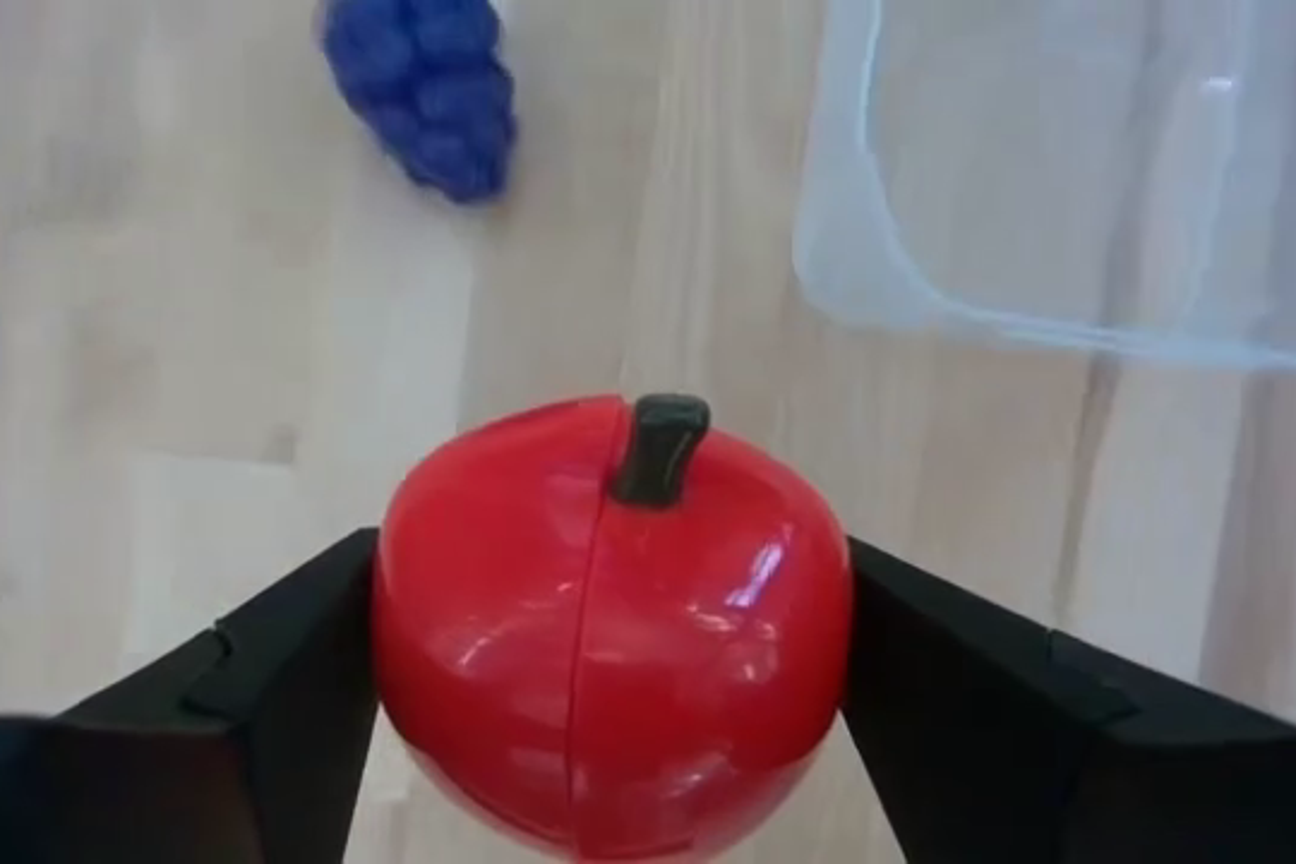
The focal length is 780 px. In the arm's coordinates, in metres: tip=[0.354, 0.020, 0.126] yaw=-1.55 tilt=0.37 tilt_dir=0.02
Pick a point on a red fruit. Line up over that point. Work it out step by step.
Red fruit: at (613, 567)
Where the gripper would land: (618, 574)
Error right in the picture ≈ -0.004 m
Error up in the picture ≈ 0.005 m
Picture right, in the arm's axes = (cos(yaw), sin(yaw)) = (cos(-1.55), sin(-1.55)) = (0.021, -1.000)
Picture up, in the arm's axes = (-sin(yaw), cos(yaw)) = (1.000, 0.021)
Move = error right × picture right + error up × picture up = -0.004 × (0.021, -1.000) + 0.005 × (1.000, 0.021) = (0.005, 0.004) m
Goal = tip + move = (0.354, 0.020) + (0.005, 0.004) = (0.359, 0.024) m
Distance to move = √(0.005² + 0.004²) = 0.006 m
Lined up to begin with (within 0.02 m)? 0.006 < 0.02, so yes
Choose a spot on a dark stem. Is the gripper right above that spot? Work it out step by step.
Dark stem: at (670, 418)
Where the gripper would land: (618, 574)
Error right in the picture ≈ 0.002 m
Error up in the picture ≈ 0.020 m
Picture right, in the arm's axes = (cos(yaw), sin(yaw)) = (cos(-1.55), sin(-1.55)) = (0.021, -1.000)
Picture up, in the arm's axes = (-sin(yaw), cos(yaw)) = (1.000, 0.021)
Move = error right × picture right + error up × picture up = 0.002 × (0.021, -1.000) + 0.020 × (1.000, 0.021) = (0.020, -0.002) m
Goal = tip + move = (0.354, 0.020) + (0.020, -0.002) = (0.374, 0.018) m
Distance to move = √(0.020² + (-0.002)²) = 0.02010 m
Lined up (within 0.02 m)? 0.02010 ≥ 0.02, so no
